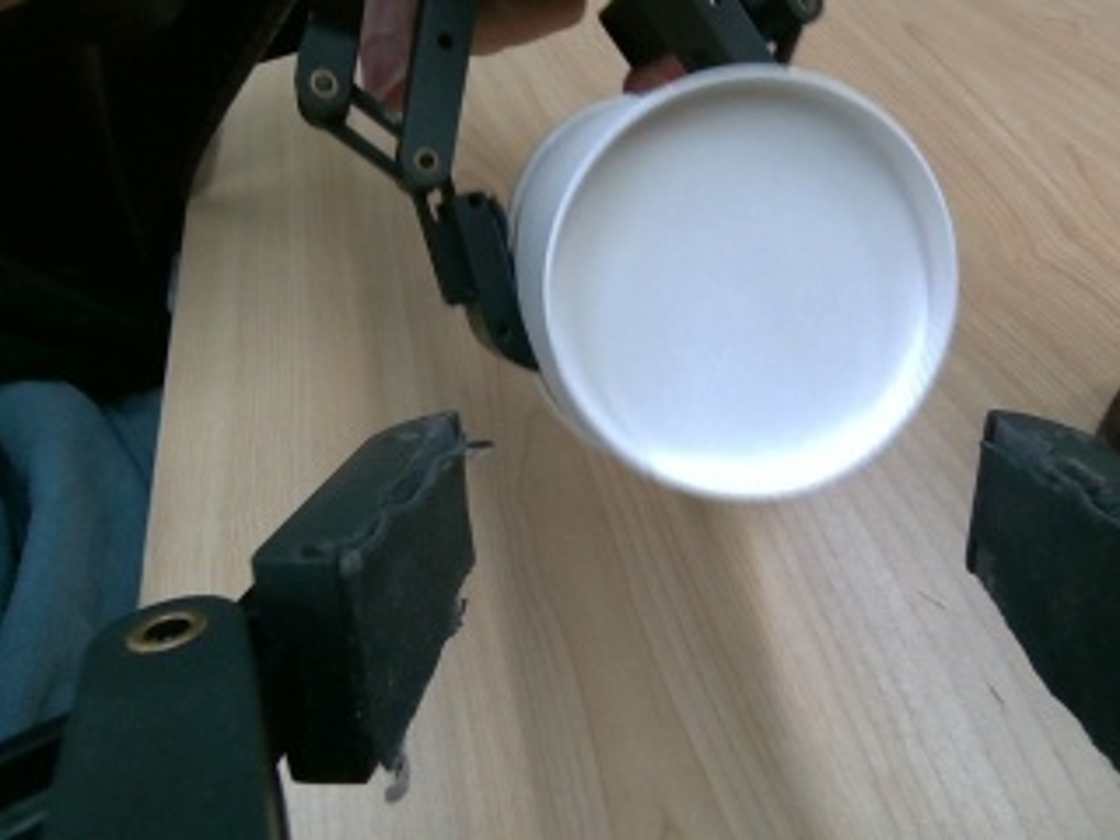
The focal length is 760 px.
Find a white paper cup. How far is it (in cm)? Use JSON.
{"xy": [736, 236], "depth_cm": 12.7}
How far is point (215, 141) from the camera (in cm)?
38.7
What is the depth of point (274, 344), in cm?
28.4
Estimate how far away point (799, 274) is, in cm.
13.0
